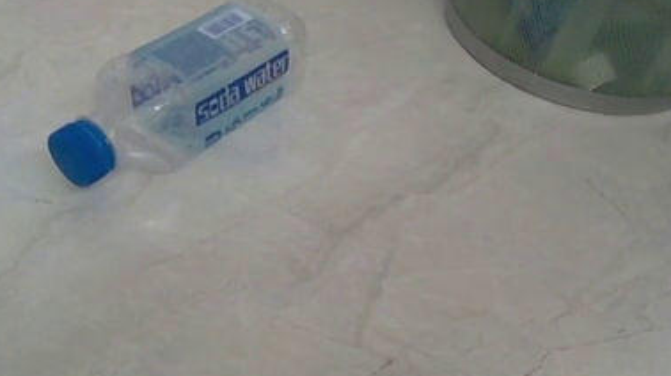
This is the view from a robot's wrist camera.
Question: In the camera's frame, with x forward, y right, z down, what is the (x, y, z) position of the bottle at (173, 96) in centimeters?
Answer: [36.1, -10.0, -4.9]

